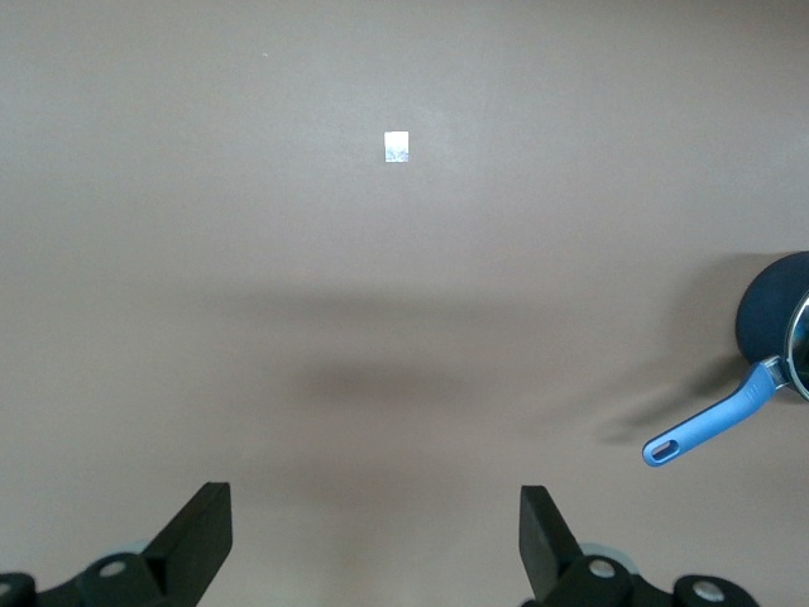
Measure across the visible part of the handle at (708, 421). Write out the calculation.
Physical span ≈ 16.5 cm
Edges: (650, 464), (779, 370)
Span in the image = √((779 − 650)² + (464 − 370)²) = 160 px
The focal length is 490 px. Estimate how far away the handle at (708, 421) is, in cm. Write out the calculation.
Depth = focal length × physical span / span in the image = 490 × 16.5 / 160 = 50.5 cm
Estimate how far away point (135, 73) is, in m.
0.490
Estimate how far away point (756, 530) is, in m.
0.622
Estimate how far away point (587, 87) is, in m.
0.506
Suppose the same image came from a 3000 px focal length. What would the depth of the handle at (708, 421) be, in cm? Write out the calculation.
Depth = focal length × physical span / span in the image = 3000 × 16.5 / 160 = 309.4 cm
